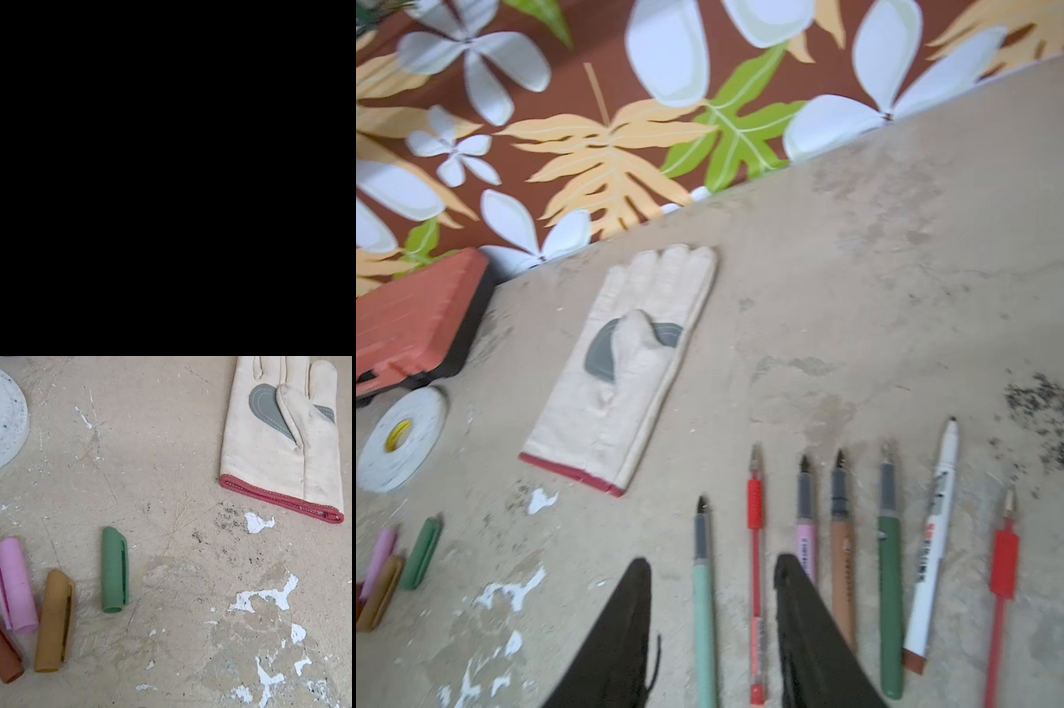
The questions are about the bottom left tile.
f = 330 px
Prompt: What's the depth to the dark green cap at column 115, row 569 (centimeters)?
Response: 23.7 centimeters

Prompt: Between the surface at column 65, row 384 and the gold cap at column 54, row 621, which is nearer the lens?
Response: the gold cap at column 54, row 621

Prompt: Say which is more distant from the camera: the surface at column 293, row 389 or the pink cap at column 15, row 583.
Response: the surface at column 293, row 389

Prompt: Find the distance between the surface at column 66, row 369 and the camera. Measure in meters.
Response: 0.336 meters

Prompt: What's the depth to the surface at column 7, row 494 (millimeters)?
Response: 264 millimeters

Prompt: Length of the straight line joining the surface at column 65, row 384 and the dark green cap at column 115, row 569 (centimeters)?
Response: 18.2 centimeters

